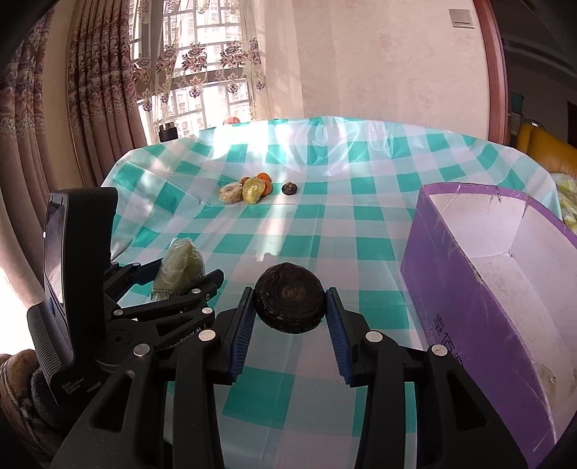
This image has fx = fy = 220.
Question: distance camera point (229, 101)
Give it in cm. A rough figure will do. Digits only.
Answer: 128

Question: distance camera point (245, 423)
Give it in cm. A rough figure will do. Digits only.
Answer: 14

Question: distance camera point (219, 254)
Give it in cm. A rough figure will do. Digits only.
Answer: 34

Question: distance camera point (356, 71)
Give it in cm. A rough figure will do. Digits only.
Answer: 80

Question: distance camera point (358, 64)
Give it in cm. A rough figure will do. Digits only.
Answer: 77

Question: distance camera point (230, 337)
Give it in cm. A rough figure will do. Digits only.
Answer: 8

